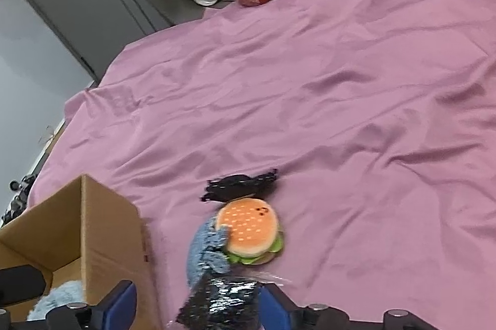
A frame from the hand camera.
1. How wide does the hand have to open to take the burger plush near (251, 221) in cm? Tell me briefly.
Probably around 4.1 centimeters.
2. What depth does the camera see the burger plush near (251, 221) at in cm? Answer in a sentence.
It's about 28.3 centimeters away.
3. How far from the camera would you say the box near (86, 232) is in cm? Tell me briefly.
28.2 centimeters from the camera.
